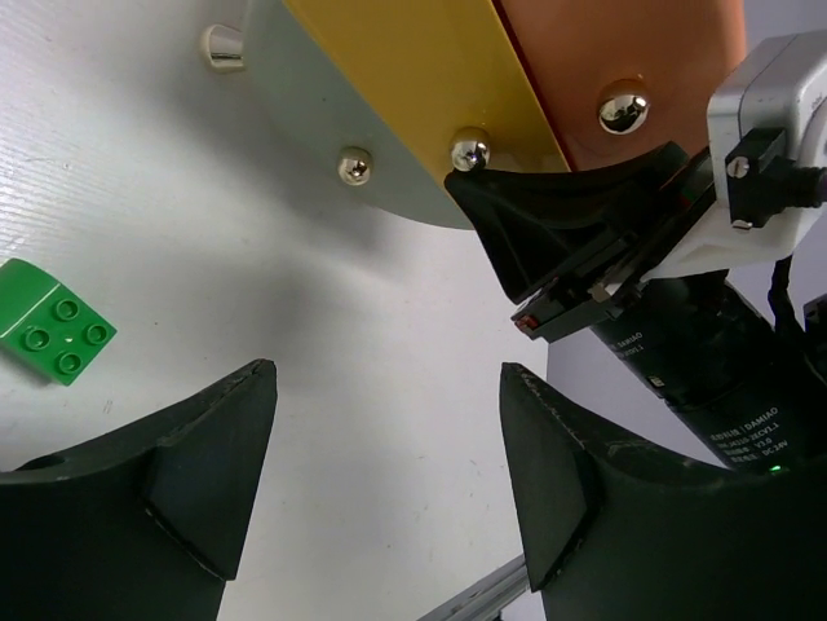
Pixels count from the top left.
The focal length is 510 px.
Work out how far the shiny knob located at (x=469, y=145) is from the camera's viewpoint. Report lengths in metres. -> The depth is 0.253 metres.
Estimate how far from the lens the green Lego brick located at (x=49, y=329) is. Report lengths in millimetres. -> Roughly 208 millimetres from the viewpoint.
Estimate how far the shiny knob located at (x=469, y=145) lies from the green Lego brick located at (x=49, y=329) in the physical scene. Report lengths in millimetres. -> The distance is about 206 millimetres.
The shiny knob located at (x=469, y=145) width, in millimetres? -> Just about 20 millimetres.
